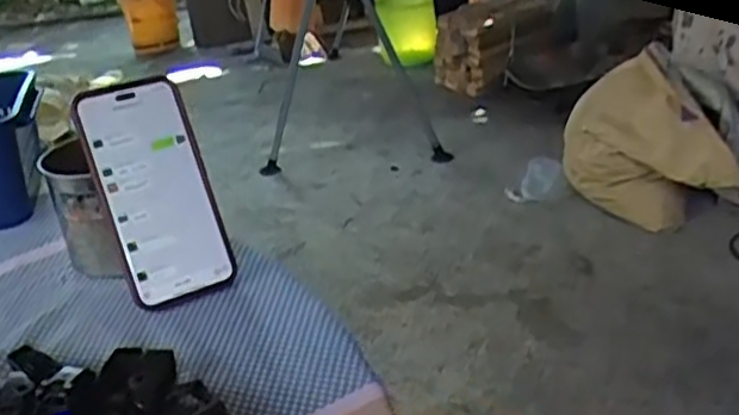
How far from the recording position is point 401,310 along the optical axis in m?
1.918

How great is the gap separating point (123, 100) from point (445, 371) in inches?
47.92

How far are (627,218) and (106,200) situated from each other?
1.943m

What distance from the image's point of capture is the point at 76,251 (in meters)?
0.606

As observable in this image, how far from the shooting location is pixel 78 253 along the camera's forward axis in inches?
23.67

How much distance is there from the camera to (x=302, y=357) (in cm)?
48.6

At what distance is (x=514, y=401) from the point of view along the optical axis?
61.90 inches

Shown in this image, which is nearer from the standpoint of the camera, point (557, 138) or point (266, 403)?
point (266, 403)

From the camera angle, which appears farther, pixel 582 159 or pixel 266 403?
pixel 582 159

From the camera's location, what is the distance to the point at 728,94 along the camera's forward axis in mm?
1985

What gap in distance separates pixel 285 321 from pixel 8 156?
12.82 inches

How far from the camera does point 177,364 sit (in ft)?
1.602

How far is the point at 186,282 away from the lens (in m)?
0.556

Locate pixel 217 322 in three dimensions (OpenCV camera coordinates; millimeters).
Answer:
(-104, 79, 530)

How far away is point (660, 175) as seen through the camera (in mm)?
2167

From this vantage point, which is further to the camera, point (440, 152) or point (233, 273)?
point (440, 152)

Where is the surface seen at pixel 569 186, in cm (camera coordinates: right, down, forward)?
(64.1, -6.7, 248.5)

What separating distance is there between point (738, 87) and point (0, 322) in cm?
191.1

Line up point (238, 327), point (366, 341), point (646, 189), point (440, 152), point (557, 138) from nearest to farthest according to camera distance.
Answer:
1. point (238, 327)
2. point (366, 341)
3. point (646, 189)
4. point (557, 138)
5. point (440, 152)

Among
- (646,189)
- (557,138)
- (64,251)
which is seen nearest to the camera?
(64,251)

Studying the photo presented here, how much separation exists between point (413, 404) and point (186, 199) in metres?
1.171

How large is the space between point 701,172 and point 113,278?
1855 mm

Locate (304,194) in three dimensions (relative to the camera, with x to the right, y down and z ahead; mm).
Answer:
(-226, -44, 2695)
